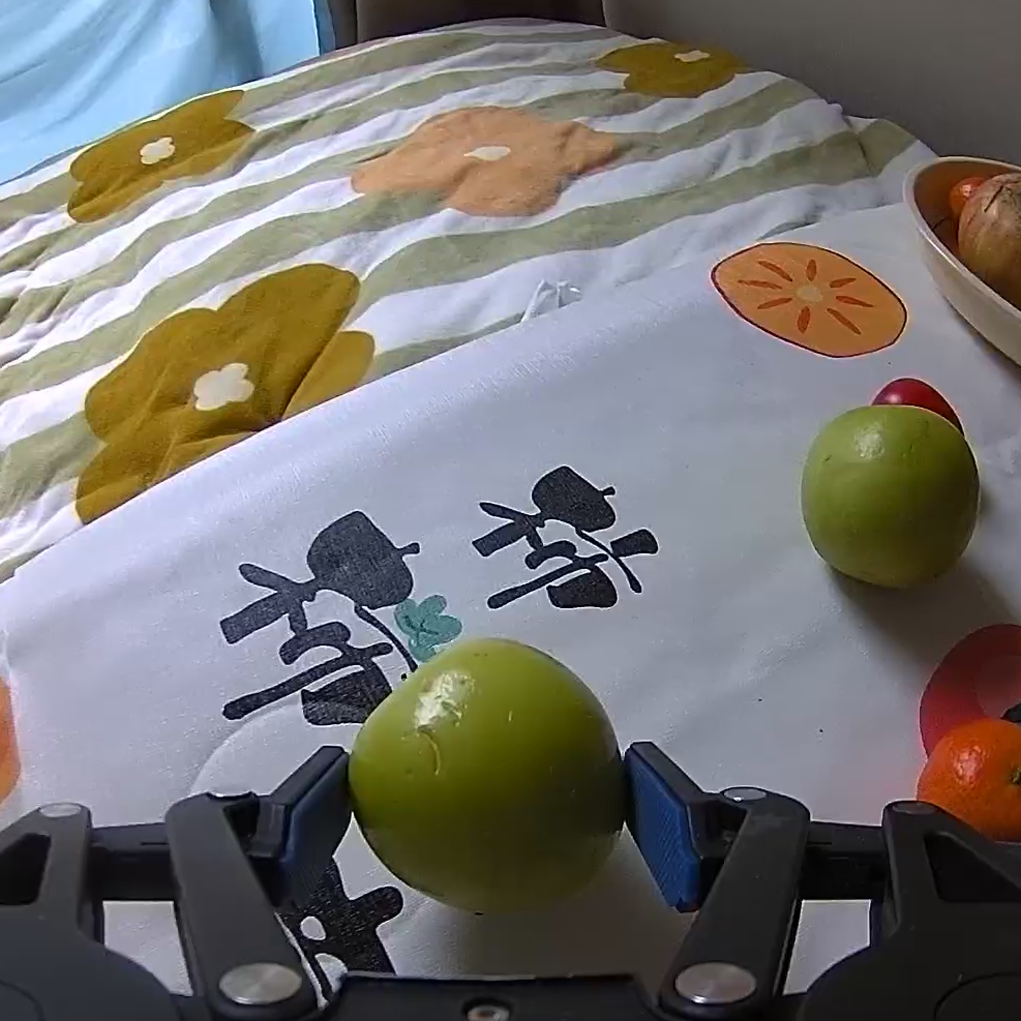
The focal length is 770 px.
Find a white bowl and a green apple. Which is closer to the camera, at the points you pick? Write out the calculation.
White bowl: pixel (1003, 326), depth ~ 24.5 cm
Green apple: pixel (486, 774), depth ~ 12.7 cm
Compare the depths: 12.7 < 24.5
Closer: green apple
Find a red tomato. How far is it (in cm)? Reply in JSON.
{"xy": [900, 386], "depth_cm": 22.9}
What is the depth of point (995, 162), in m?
0.313
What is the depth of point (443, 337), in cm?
55.4
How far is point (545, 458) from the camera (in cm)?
25.1
